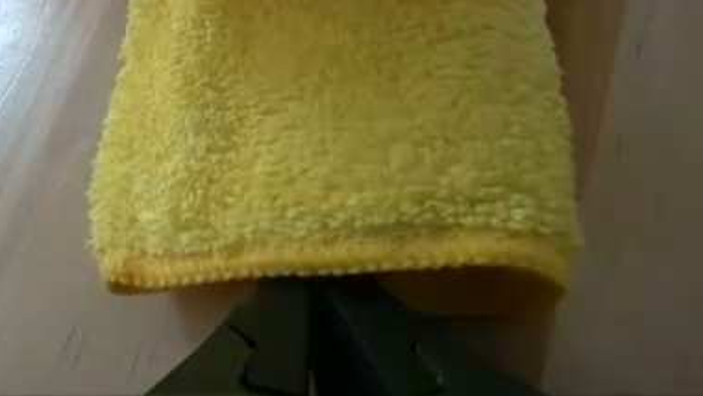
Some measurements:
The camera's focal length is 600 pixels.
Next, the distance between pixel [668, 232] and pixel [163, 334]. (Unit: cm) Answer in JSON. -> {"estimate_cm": 9.3}
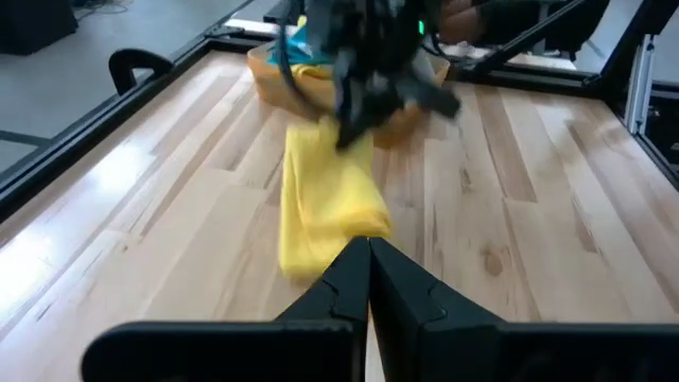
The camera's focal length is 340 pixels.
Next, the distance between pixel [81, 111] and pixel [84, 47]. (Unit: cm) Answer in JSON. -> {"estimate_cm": 109.7}
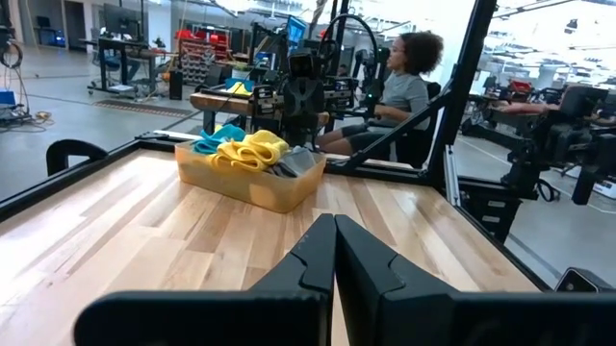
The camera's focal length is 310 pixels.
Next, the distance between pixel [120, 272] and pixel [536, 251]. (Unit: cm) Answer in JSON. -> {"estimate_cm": 307.7}
